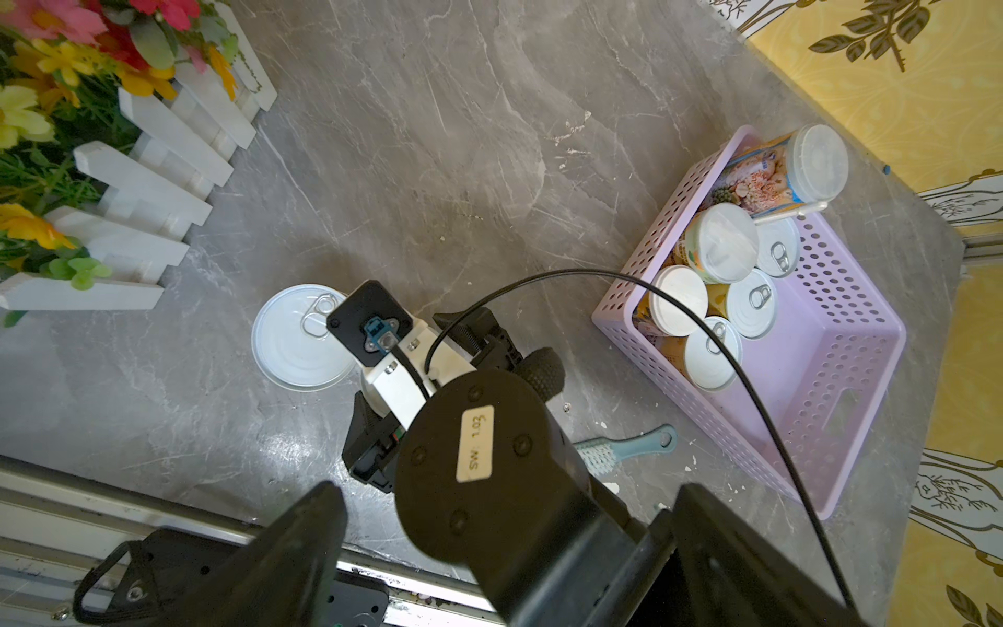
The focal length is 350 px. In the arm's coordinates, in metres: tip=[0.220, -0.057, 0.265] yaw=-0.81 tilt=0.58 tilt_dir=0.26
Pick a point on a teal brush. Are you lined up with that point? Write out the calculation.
Teal brush: pixel (604, 451)
Where the gripper would land: (496, 489)
Offset right in the image ≈ 0.193 m
Offset up in the image ≈ -0.092 m (as if seen from straight overhead; perspective puts the point's pixel above the landing spot)
Image right, in the arm's axes = (cos(yaw), sin(yaw)) = (cos(-0.81), sin(-0.81)) = (0.689, -0.724)
Image up, in the arm's axes = (-sin(yaw), cos(yaw)) = (0.724, 0.689)
Move = offset right * image right + offset up * image up = 0.193 * (0.689, -0.724) + (-0.092) * (0.724, 0.689) = (0.066, -0.203) m
New position = tip + move = (0.220, -0.057) + (0.066, -0.203) = (0.286, -0.260) m
Length of the move = sqrt(0.066^2 + (-0.203)^2) = 0.213 m
Lined up (within 0.02 m)? 0.213 >= 0.02, so no
